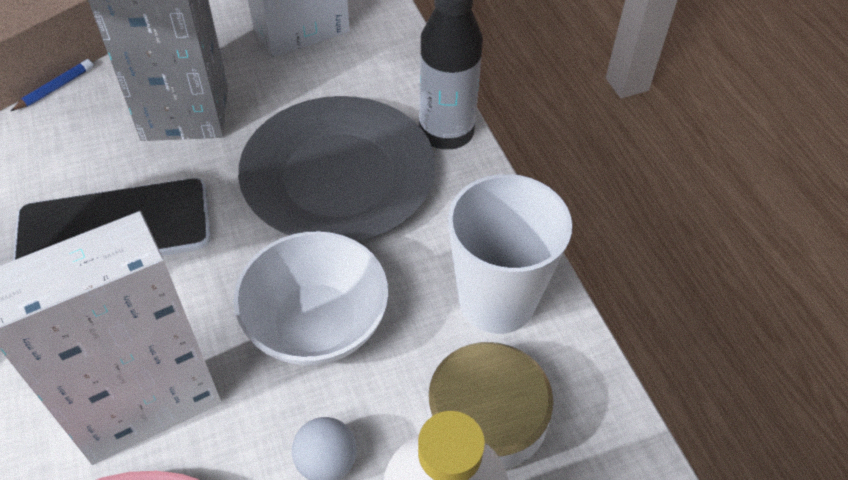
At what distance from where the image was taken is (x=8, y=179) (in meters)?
0.714

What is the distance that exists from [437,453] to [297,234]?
0.300 meters

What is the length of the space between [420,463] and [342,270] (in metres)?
0.284

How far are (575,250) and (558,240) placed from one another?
1.203 meters

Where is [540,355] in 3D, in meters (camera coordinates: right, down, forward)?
(0.087, 0.086, 0.621)

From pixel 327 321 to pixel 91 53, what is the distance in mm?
381

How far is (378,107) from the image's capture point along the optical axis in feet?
2.467

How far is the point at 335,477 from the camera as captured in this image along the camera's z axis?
538mm

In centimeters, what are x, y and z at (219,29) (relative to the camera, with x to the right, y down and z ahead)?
(-20.5, -21.1, 83.6)

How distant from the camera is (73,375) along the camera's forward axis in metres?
0.483

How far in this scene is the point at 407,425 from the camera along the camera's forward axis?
58.6 centimetres

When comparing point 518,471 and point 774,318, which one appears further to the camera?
point 774,318

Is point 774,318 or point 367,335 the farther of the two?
point 774,318

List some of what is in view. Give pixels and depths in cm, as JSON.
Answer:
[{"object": "cup", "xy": [508, 239], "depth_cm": 63.5}, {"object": "bowl", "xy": [311, 297], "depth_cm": 64.3}]

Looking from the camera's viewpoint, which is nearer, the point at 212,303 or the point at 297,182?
the point at 212,303

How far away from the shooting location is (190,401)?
56.9 centimetres

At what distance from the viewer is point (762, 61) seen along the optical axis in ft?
7.004

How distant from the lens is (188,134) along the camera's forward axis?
74.0cm
